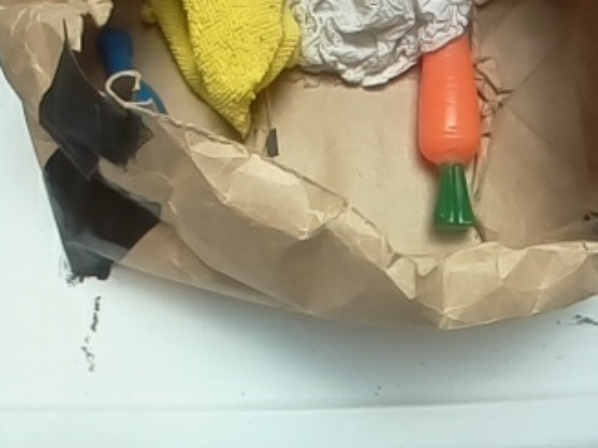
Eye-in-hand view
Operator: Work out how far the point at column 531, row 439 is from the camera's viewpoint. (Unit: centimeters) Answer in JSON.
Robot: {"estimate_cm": 26.8}
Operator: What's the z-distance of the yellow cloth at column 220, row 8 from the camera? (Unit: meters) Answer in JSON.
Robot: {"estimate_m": 0.264}
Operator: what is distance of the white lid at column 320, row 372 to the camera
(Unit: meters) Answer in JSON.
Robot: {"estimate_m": 0.271}
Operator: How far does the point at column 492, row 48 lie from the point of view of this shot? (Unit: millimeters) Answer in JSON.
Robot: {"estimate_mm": 309}
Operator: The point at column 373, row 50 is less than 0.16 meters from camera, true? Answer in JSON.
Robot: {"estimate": false}
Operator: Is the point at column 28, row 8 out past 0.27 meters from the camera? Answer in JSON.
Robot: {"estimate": false}
